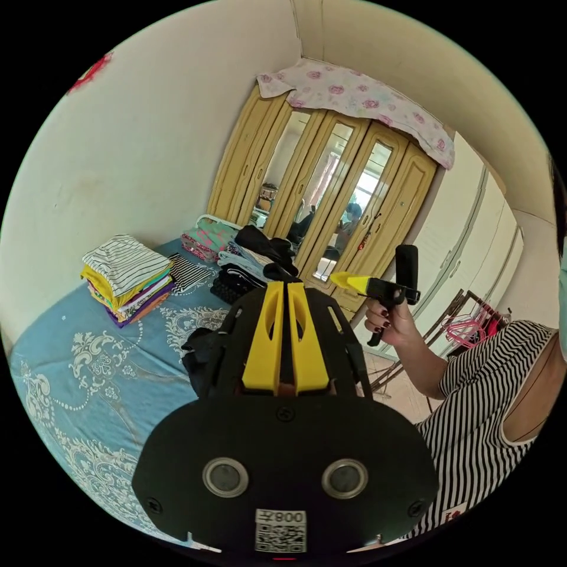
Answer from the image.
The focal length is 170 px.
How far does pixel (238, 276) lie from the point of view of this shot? I'd say 3.3 ft.
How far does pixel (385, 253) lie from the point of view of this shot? I'd say 5.0 ft.
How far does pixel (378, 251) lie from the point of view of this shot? I'd say 5.1 ft.
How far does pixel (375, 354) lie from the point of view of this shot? I'd say 7.0 ft.
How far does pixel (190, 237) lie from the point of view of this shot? I'd say 4.2 ft.
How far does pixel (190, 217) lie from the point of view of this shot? I'd say 4.8 ft.
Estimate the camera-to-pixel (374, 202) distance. Pixel (374, 202) sits about 4.5 ft away.
